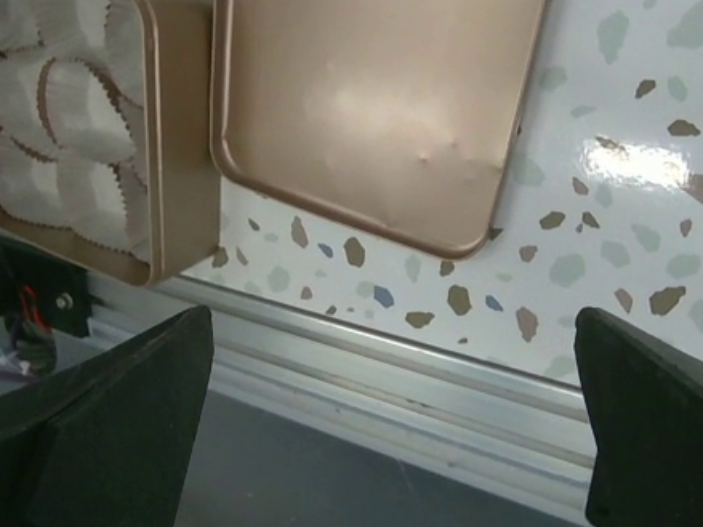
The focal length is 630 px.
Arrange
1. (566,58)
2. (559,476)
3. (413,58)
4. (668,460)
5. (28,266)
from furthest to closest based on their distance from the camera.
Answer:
(28,266) → (559,476) → (413,58) → (566,58) → (668,460)

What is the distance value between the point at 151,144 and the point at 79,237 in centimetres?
14.4

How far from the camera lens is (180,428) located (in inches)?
5.12

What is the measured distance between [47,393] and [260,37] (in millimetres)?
307

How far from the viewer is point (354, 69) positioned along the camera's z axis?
1.118 feet

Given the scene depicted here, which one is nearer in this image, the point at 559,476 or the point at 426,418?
the point at 559,476

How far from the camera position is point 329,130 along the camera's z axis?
362mm

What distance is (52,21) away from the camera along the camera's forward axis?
1.340ft

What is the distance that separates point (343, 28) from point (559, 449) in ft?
0.874

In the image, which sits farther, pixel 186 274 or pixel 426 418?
pixel 186 274

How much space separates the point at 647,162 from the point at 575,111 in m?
0.041

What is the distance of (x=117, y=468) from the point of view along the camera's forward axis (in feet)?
0.334

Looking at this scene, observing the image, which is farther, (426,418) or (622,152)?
(426,418)

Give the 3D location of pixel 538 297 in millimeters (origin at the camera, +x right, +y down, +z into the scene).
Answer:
(101, 18, 335)

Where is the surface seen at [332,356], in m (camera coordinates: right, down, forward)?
(-0.012, 0.061, 0.424)

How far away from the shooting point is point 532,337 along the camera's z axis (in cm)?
34.5

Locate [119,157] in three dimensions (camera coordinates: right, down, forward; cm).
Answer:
(-15.0, -6.9, 41.8)

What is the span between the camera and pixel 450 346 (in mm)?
375

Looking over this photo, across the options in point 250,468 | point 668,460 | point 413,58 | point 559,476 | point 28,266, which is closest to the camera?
point 668,460

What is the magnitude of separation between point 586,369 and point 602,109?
0.618 ft

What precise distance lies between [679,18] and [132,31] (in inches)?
11.81

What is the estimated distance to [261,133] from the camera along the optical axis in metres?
0.388

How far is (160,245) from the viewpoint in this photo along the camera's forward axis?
39.3cm
